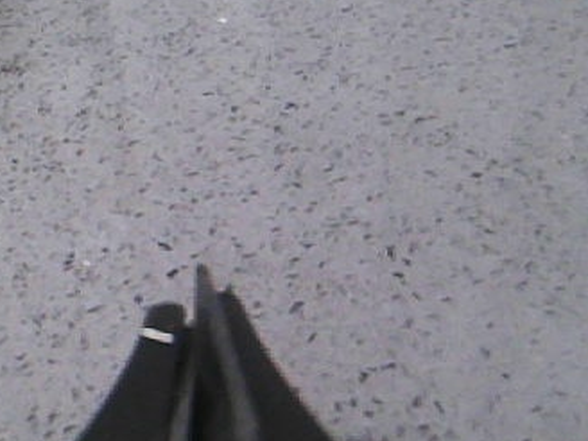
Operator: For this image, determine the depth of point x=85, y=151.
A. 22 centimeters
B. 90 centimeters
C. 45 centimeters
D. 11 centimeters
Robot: A
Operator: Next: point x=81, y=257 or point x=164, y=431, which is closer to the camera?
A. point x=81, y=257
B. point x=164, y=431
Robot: B
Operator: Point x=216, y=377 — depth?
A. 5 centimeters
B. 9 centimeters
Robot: B
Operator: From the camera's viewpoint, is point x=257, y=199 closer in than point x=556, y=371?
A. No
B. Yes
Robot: A
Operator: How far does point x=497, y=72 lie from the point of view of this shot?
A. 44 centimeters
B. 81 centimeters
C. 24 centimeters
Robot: C
